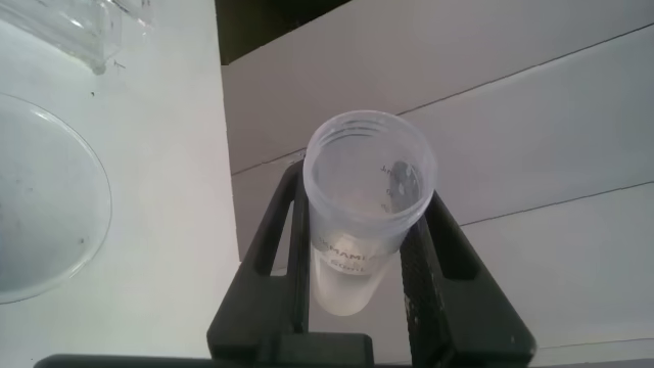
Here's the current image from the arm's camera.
**Question:** Which one is more distant from the lens: the spot at (482, 77) or the spot at (50, 192)?
**Answer:** the spot at (482, 77)

**Question:** Less than 50 centimetres from the camera: is that where the spot at (271, 80) is?
**Answer:** no

**Question:** Say whether the spot at (606, 24) is located less than 60 centimetres from the camera that shot this.
**Answer:** no

**Question:** From the camera's point of view, is the spot at (142, 90) or the spot at (539, 82) farther away?
**Answer:** the spot at (539, 82)

**Question:** What's the depth of the spot at (621, 89) in this frame (centimeters)? Round it. Spell it out.
**Answer:** ninety-two centimetres

